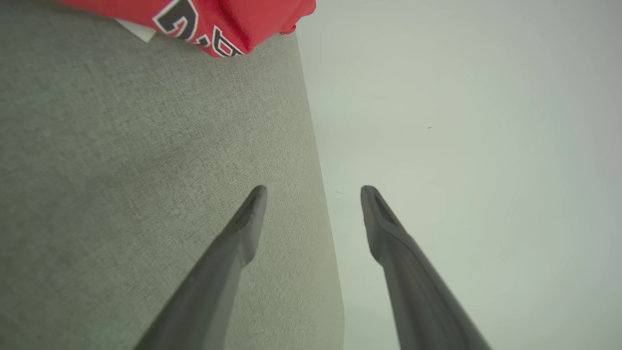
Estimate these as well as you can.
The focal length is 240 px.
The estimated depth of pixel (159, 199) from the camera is 11.9 centimetres.
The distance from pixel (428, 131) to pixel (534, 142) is 23.1 centimetres.
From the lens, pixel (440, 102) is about 51.2 centimetres away.
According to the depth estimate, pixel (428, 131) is 54.7 centimetres from the camera.
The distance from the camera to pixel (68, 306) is 8.5 centimetres.
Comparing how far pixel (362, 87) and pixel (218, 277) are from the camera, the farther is pixel (362, 87).
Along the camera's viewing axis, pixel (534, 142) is 50.7 centimetres out.
